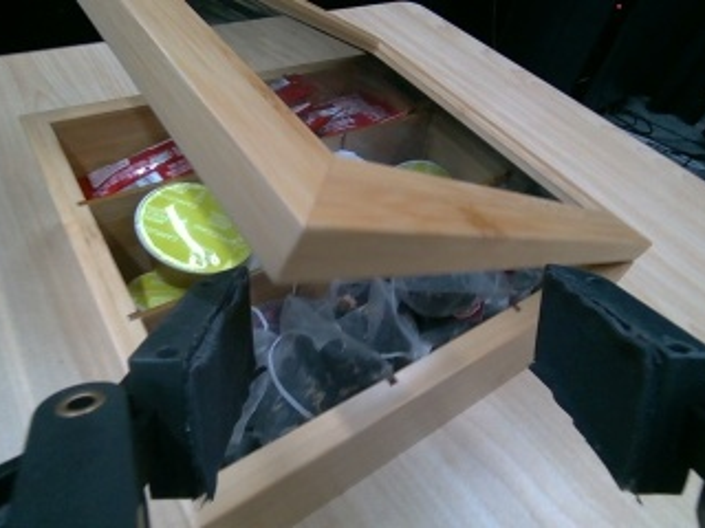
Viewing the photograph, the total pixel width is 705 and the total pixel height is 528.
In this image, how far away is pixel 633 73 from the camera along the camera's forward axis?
1687 mm

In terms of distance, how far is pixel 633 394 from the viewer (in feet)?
0.22

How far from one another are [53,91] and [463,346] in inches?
15.28

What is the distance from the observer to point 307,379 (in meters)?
0.18

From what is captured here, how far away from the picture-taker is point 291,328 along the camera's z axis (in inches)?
7.58

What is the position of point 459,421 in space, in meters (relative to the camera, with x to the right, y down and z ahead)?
(0.055, 0.082, 0.248)

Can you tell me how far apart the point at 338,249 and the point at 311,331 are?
0.11 meters

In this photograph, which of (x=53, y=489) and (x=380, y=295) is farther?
(x=380, y=295)

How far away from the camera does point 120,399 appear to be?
0.205 ft

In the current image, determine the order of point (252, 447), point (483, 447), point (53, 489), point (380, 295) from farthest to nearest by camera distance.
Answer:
point (483, 447)
point (380, 295)
point (252, 447)
point (53, 489)

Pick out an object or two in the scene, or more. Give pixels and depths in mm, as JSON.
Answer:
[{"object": "box wall", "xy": [362, 438], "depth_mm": 169}, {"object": "lid", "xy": [351, 207], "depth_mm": 90}]

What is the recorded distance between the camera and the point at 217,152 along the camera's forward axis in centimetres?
9.3

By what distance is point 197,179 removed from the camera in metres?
0.24

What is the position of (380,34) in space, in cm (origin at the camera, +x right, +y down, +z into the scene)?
(3.1, -26.3, 54.5)

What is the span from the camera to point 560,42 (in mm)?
1461

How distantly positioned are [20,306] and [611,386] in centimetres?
28.3

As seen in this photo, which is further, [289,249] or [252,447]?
[252,447]

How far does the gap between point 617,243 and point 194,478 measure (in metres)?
0.19
